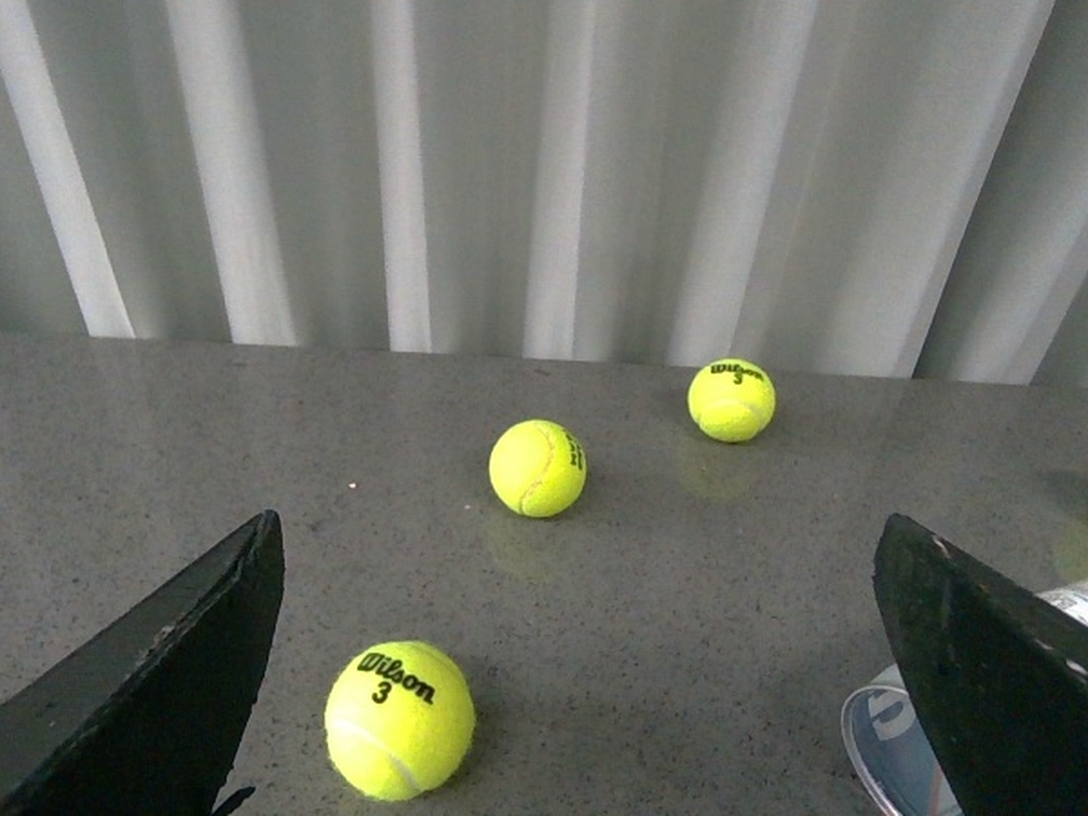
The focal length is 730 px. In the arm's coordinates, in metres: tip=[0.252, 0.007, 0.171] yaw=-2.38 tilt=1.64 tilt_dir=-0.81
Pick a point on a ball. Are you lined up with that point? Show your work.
Ball: at (401, 711)
Going straight down, the gripper lands: below the picture
Error right in the picture: about -0.048 m
Error up in the picture: about 0.135 m
Picture right, in the arm's axes = (cos(yaw), sin(yaw)) = (cos(-2.38), sin(-2.38)) = (-0.724, -0.690)
Picture up, in the arm's axes = (-sin(yaw), cos(yaw)) = (0.690, -0.724)
Move = error right * picture right + error up * picture up = -0.048 * (-0.724, -0.690) + 0.135 * (0.690, -0.724) = (0.128, -0.065) m
Target = tip + move = (0.252, 0.007) + (0.128, -0.065) = (0.380, -0.058) m
Distance to move = sqrt(0.128^2 + (-0.065)^2) = 0.144 m
Lined up (within 0.02 m)? 0.144 >= 0.02, so no
